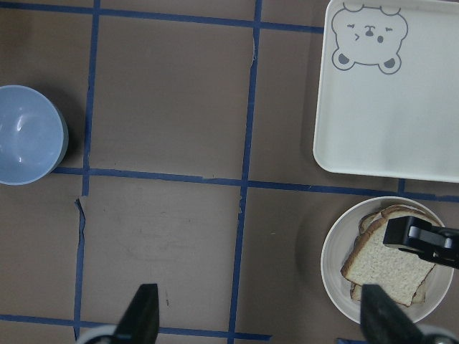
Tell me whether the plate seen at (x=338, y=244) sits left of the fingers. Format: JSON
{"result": false}
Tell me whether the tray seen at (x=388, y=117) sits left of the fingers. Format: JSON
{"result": false}
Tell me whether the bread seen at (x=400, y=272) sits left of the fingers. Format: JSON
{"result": false}
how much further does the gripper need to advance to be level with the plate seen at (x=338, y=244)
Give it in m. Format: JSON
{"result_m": 0.335}
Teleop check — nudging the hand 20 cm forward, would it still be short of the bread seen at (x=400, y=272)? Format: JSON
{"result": true}
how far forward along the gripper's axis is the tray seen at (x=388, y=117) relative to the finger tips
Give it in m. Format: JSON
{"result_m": 0.352}
